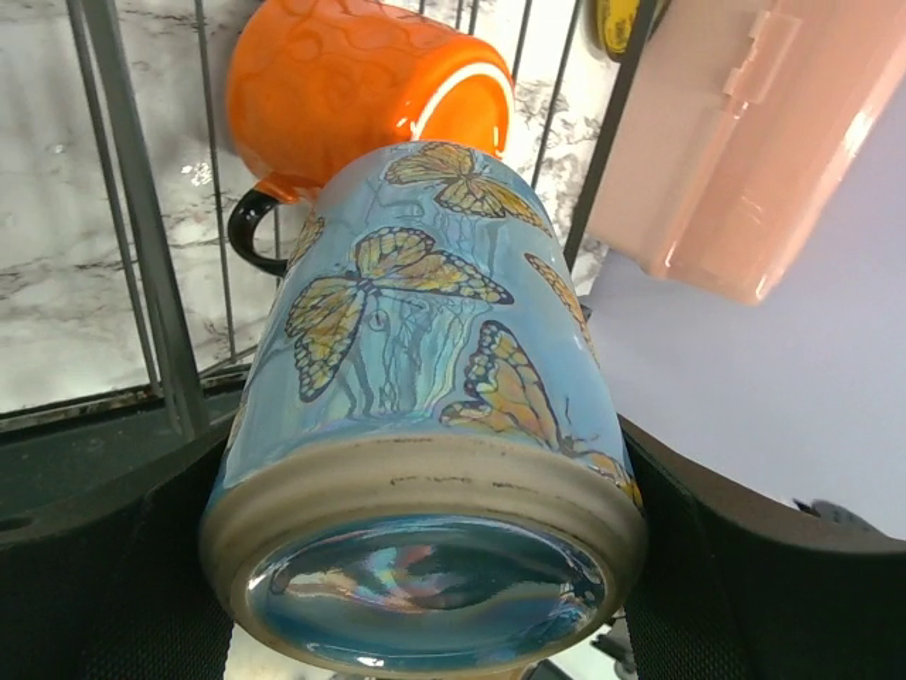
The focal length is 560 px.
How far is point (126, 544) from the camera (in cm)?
7.9
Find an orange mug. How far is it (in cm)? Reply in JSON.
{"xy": [337, 81], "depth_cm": 18.9}
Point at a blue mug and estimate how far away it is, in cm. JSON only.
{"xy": [422, 513], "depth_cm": 7.5}
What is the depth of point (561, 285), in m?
0.122
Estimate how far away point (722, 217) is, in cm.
52.3
